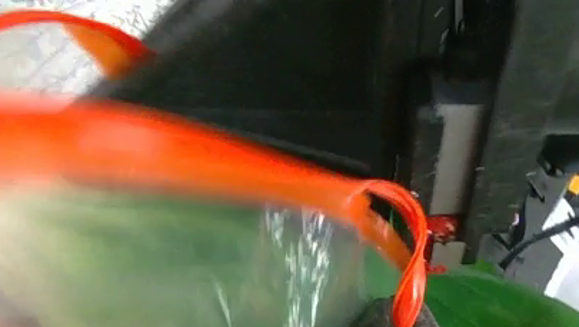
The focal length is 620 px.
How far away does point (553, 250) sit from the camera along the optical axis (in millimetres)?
445

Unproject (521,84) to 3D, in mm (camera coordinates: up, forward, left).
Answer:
(12, 93, -36)

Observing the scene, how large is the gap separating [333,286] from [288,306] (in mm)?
13

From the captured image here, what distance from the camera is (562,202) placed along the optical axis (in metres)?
0.453

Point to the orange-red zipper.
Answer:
[83,143]

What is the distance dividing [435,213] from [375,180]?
0.016 m

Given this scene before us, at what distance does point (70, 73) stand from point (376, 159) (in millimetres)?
227

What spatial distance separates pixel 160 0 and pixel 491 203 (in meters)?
0.262

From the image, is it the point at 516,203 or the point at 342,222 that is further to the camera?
the point at 342,222

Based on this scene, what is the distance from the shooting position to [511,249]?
421 millimetres

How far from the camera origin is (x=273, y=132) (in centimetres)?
13.4

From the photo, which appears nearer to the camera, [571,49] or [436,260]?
[571,49]

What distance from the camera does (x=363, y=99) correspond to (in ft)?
0.415

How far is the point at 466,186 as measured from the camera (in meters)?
0.113

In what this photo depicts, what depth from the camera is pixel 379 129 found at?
0.119 metres

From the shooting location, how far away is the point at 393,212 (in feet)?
0.435

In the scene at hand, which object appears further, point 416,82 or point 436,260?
point 436,260

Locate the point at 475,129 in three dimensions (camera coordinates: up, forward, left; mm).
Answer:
(6, 103, -32)
